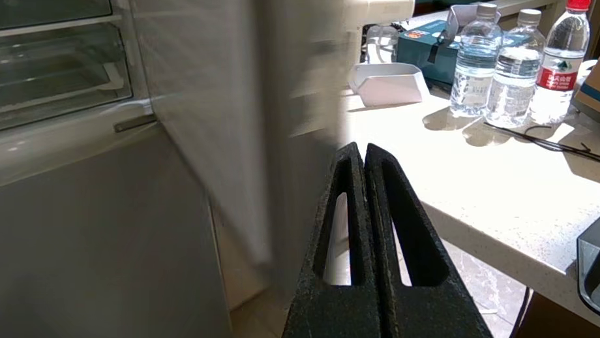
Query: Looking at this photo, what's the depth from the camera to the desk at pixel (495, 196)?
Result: roughly 48.6 cm
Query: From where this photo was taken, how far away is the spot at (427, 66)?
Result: roughly 77.9 cm
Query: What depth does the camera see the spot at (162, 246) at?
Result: roughly 86.3 cm
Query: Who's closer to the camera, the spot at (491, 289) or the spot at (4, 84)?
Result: the spot at (4, 84)
